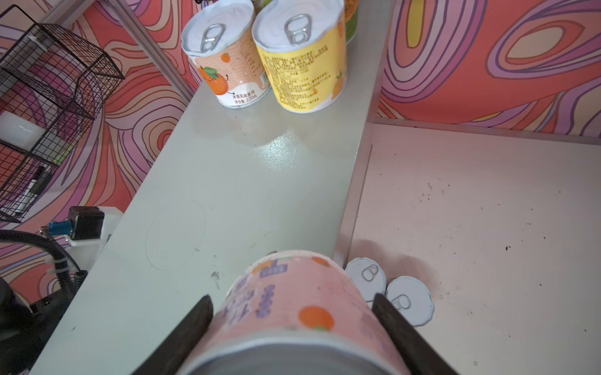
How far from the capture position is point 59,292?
0.254 m

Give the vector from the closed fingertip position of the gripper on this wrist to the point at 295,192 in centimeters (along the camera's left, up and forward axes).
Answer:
(-0.7, 4.6, 8.0)

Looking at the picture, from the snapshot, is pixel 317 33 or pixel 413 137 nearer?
pixel 317 33

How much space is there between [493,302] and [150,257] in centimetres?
54.9

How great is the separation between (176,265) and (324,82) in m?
0.193

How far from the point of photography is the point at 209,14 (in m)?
0.209

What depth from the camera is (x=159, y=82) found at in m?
0.738

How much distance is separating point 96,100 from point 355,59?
0.712 meters

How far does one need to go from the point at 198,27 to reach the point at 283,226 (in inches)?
7.77

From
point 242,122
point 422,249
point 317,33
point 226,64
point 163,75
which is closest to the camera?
point 317,33

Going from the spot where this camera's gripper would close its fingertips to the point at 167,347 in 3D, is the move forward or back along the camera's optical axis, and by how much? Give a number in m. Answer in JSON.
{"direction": "back", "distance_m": 0.028}

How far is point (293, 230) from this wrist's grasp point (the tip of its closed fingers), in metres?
0.070

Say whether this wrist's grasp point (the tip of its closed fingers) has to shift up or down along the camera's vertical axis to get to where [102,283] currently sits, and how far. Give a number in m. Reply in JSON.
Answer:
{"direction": "down", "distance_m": 0.031}

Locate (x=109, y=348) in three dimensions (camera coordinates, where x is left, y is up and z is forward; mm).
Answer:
(138, -117, 163)

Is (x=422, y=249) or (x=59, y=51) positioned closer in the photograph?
(x=422, y=249)

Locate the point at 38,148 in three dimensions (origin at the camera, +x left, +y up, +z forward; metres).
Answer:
(0.462, 0.068, 0.390)

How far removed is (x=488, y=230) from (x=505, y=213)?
51 mm

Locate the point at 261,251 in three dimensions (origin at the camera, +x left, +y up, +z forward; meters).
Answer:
(0.020, -0.047, 0.162)

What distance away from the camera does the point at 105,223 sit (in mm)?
259

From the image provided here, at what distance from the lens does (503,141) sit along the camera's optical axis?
489mm

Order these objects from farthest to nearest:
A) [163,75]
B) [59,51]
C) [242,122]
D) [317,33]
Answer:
1. [163,75]
2. [59,51]
3. [242,122]
4. [317,33]

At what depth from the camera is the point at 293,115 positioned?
0.687ft

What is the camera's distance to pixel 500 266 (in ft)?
1.311

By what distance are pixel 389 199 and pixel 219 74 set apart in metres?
0.447

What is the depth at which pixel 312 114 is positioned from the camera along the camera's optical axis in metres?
0.203

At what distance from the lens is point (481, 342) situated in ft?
1.197

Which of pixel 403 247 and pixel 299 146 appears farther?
pixel 403 247
